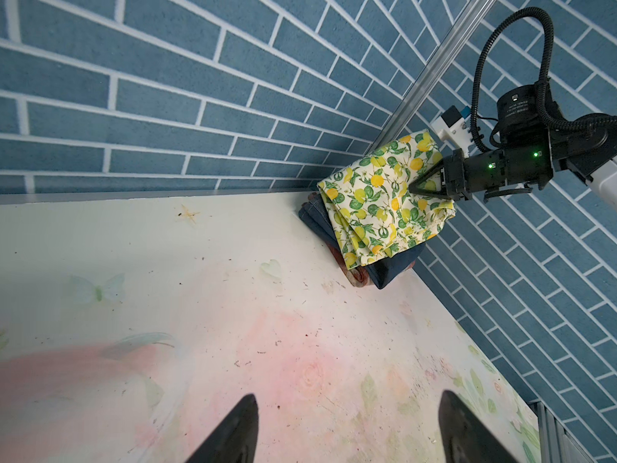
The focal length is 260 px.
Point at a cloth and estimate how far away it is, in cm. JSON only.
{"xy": [383, 219], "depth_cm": 47.1}
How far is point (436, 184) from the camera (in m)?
0.454
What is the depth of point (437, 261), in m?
0.724
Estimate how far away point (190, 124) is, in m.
0.342
